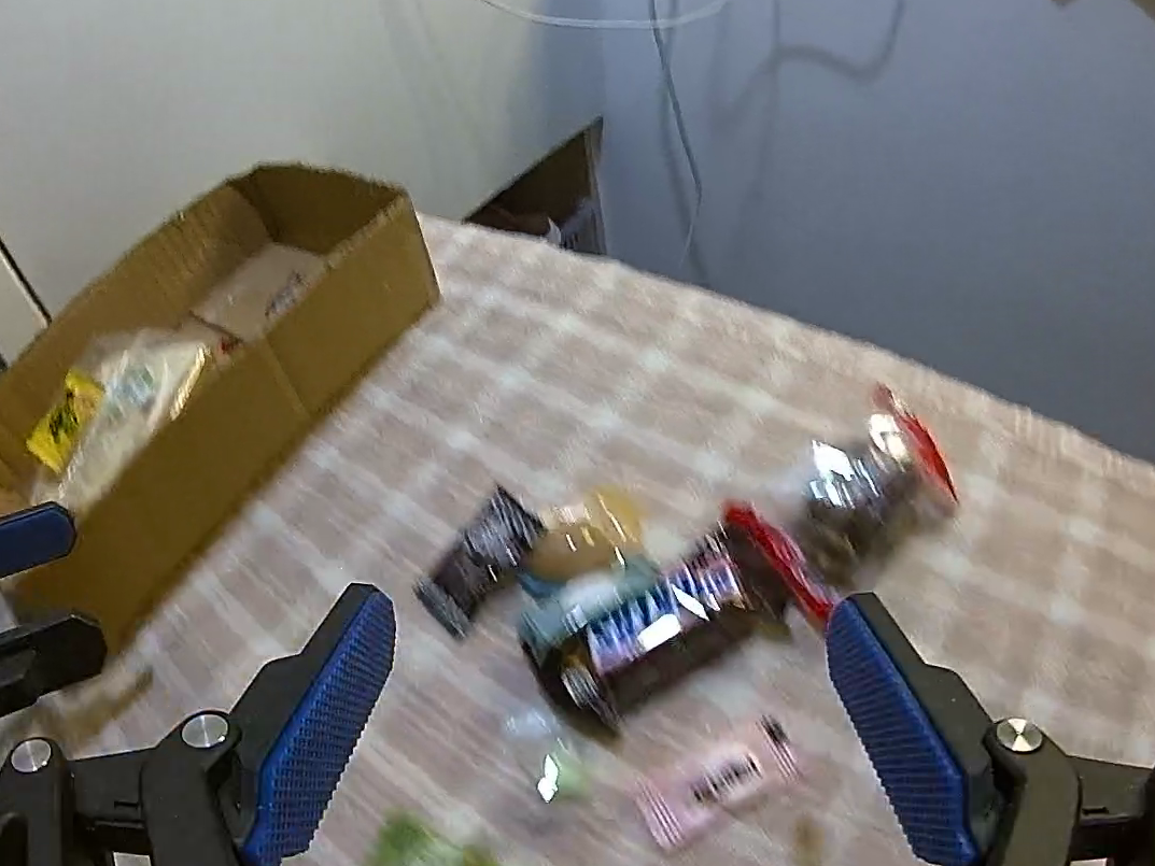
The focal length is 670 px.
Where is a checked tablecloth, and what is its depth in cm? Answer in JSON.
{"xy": [1086, 561], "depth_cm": 20.0}
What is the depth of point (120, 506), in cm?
19.9
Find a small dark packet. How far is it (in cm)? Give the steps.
Position in the image: (482, 561)
Edges: (453, 541), (508, 585)
Span in the image = sqrt((508 - 453)**2 + (585 - 541)**2) = 70 px
Physical span ~ 2.5 cm
Depth = focal length * physical span / span in the image = 670 * 2.5 / 70 = 23.9 cm
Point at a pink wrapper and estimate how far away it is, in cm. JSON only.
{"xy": [718, 781], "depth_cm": 17.4}
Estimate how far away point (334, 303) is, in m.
0.269
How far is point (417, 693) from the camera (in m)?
0.203
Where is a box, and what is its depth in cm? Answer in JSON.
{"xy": [341, 357], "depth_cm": 28.7}
